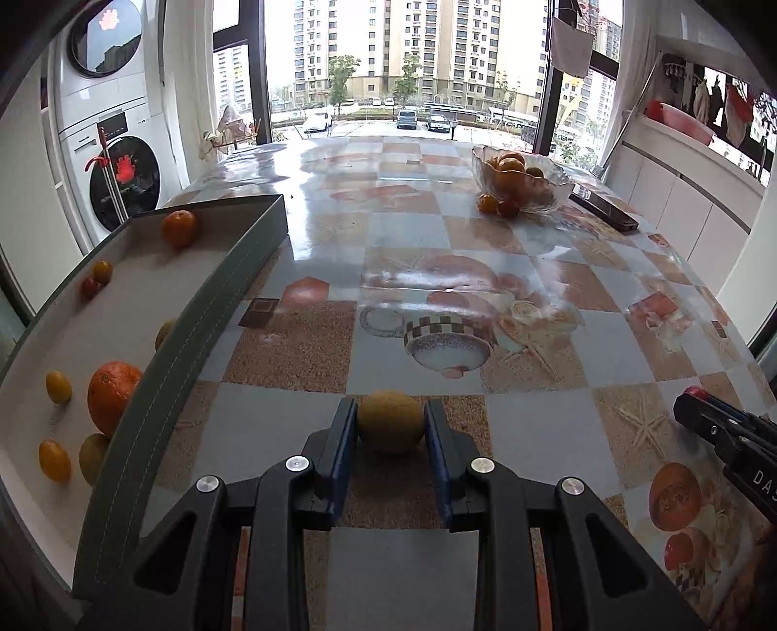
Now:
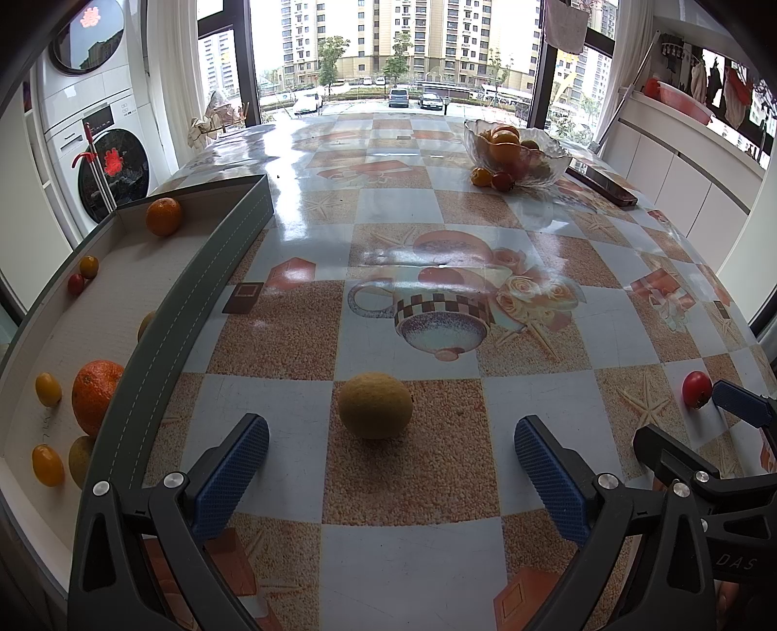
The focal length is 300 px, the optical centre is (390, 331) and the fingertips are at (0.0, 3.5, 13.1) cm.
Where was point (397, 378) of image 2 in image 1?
[407, 393]
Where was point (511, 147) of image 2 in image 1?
[516, 174]
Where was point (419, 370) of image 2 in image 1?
[426, 386]
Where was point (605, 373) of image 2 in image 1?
[602, 391]
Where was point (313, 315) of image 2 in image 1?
[327, 333]
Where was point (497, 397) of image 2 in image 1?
[498, 412]
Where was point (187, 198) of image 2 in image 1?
[203, 212]
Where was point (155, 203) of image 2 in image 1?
[172, 215]
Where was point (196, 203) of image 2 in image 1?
[211, 218]
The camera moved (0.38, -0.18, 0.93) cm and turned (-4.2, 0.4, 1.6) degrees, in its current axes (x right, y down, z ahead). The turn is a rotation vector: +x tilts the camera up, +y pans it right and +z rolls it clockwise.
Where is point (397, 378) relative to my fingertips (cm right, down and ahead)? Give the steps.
In image 1: (407, 393)
Lens distortion: small
With the camera's turn undone = (407, 393) rotated by (4.2, -0.4, -1.6) degrees = (406, 370)
Disparity in x = 406 − 397 = 9 px, too small to triangulate
Estimated depth ≈ 12.9 cm
Right of the camera = (x − centre x) × depth ÷ focal length = (397 − 390) × 12.9 ÷ 300 = 0.3 cm
Down from the camera = (y − centre y) × depth ÷ focal length = (378 − 331) × 12.9 ÷ 300 = 2.0 cm
Offset = (right, down, depth) − fingertips = (0.3, 2.0, 12.9) − (0.0, 3.5, 13.1) = (0.3, -1.5, -0.2) cm
Would the fingertips close on that exact spot? maybe
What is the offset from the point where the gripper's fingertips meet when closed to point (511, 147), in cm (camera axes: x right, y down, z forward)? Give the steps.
In image 1: (516, 174)
Lens distortion: too large to triangulate
Estimated depth ≈ 22.6 cm
Right of the camera ≈ 11.3 cm
Down from the camera ≈ -17.3 cm
Offset = (right, down, depth) − fingertips = (11.3, -17.3, 22.6) − (0.0, 3.5, 13.1) = (11.3, -20.8, 9.5) cm
Would the fingertips close on that exact spot? no
